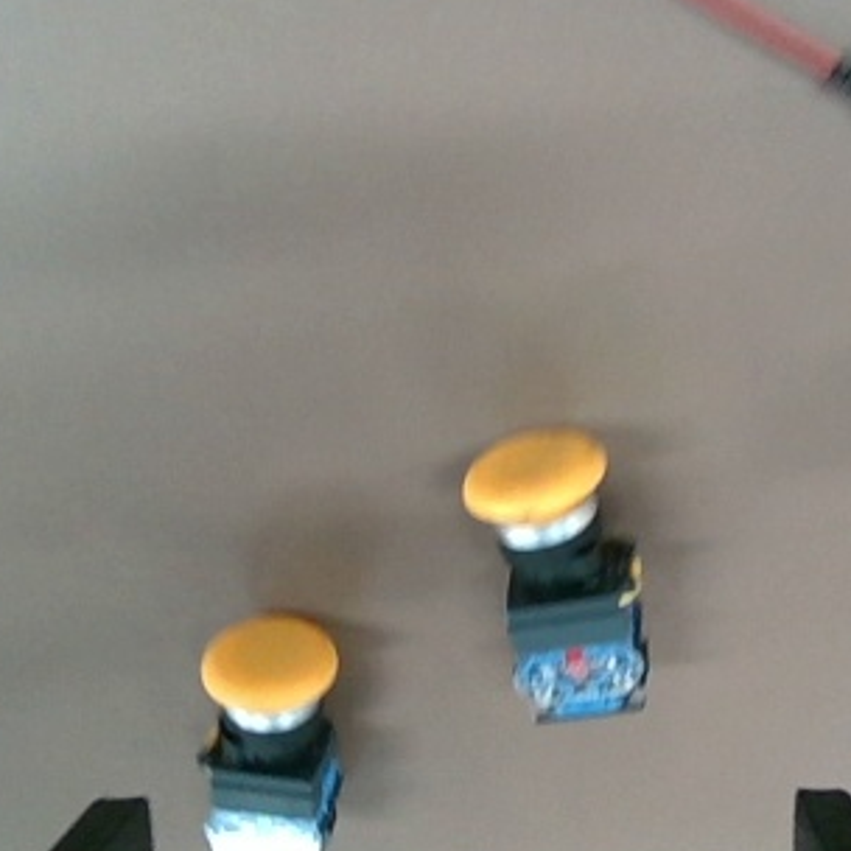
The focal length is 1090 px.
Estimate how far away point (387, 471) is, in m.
0.313
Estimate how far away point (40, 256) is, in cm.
29.2
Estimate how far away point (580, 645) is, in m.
0.298
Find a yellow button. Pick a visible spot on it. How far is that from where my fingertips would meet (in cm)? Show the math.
Where the fingertips would meet: pixel (480, 817), depth ≈ 16.4 cm
Yellow button: pixel (536, 477), depth ≈ 28.6 cm
Ahead = object depth − fingertip depth = 28.6 − 16.4 = 12.2 cm
Right of the fingertips ≈ 0.7 cm
Down from the fingertips ≈ -4.4 cm
Distance = √(ahead² + right² + down²) = √(12.2² + 0.7² + (-4.4)²) = 13.0 cm
